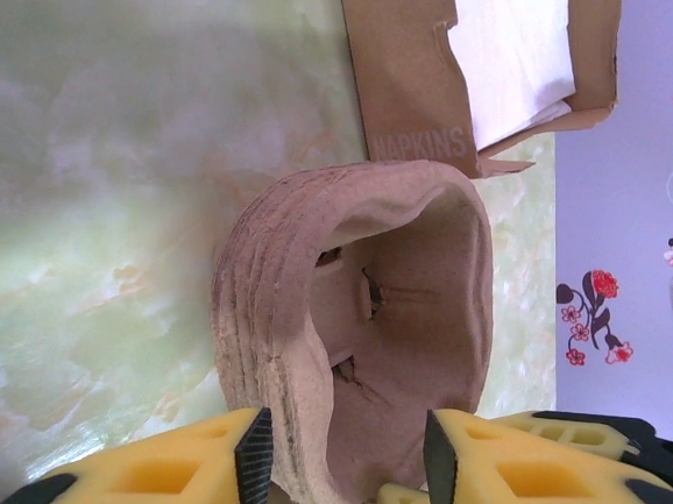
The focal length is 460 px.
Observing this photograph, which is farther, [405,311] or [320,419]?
[405,311]

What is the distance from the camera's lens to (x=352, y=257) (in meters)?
0.179

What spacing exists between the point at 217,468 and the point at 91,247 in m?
0.100

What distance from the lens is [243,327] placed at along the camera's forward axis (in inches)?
4.55

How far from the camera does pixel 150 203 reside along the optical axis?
151 mm

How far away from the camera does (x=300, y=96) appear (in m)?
0.191

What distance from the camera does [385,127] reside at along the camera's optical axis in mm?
207

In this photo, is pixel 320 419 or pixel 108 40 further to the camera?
pixel 108 40

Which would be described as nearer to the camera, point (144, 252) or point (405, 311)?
point (144, 252)

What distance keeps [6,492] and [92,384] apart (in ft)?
0.114

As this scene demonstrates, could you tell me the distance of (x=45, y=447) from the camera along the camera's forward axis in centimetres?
13.5

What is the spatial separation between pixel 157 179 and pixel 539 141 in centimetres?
31.3

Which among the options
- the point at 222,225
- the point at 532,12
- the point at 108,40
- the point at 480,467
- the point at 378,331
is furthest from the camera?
the point at 532,12

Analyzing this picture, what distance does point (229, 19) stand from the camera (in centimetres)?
16.5

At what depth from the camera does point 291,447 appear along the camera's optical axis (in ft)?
0.373

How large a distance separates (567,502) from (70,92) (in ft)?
0.496

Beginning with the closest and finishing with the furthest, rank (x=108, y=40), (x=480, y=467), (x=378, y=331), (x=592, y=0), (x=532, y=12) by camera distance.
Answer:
(x=480, y=467)
(x=108, y=40)
(x=378, y=331)
(x=532, y=12)
(x=592, y=0)

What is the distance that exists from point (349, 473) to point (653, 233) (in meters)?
0.413

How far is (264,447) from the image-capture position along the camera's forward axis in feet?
0.290

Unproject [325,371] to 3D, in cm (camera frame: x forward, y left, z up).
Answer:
(11.3, 0.3, -3.0)

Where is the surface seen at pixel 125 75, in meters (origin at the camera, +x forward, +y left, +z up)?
(0.142, 0.065, 0.055)

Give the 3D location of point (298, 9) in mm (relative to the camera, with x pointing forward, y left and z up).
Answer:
(186, 15, 98)

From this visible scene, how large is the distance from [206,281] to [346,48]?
121mm
